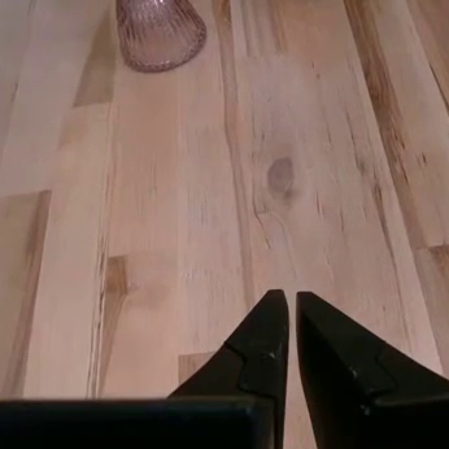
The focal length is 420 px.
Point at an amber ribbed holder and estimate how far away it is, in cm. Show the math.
Location: (161, 26)
Opposite edges: (120, 36), (205, 36)
Size in pixels = 205 − 120 = 85 px
True size ≈ 6.3 cm
Depth = focal length × true size ÷ size in pixels = 420 × 6.3 ÷ 85 = 31.1 cm
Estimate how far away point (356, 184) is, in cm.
25.6
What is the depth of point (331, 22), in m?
0.317
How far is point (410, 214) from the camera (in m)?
0.242
